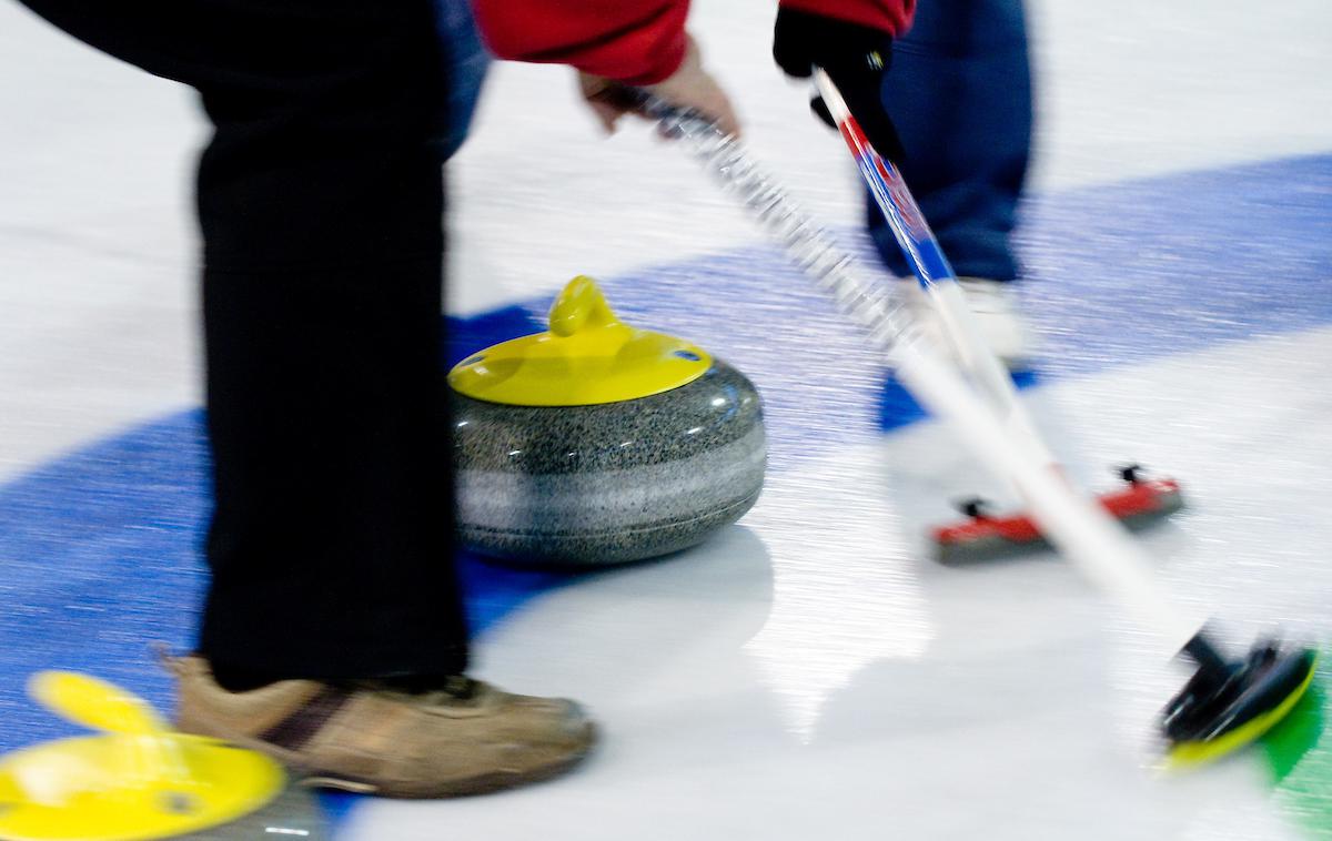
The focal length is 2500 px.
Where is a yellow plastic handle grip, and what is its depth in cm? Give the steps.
Position in the image: (94, 705)
Edges: (28, 681), (165, 727)
Apparent span = sqrt((165 - 28)^2 + (727 - 681)^2) = 145 px
Physical span: about 10.3 cm
Distance = focal length * physical span / apparent span = 2500 * 10.3 / 145 = 177.6 cm
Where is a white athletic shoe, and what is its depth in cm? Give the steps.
Position in the image: (987, 318)
Edges: (906, 294), (1031, 337)
Apparent span = sqrt((1031 - 906)^2 + (337 - 294)^2) = 132 px
Physical span: about 14.6 cm
Distance = focal length * physical span / apparent span = 2500 * 14.6 / 132 = 276.5 cm
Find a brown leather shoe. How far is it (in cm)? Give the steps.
Position in the image: (391, 733)
Edges: (179, 713), (586, 749)
Apparent span = sqrt((586 - 179)^2 + (749 - 713)^2) = 409 px
Physical span: about 31.1 cm
Distance = focal length * physical span / apparent span = 2500 * 31.1 / 409 = 190.1 cm
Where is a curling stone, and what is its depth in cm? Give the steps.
Position in the image: (601, 442)
Edges: (454, 445), (764, 436)
Apparent span = sqrt((764 - 454)^2 + (445 - 436)^2) = 310 px
Physical span: about 27.5 cm
Distance = focal length * physical span / apparent span = 2500 * 27.5 / 310 = 221.8 cm
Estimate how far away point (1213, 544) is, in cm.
229.6
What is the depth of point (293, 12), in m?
1.790
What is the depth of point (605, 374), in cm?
224.1
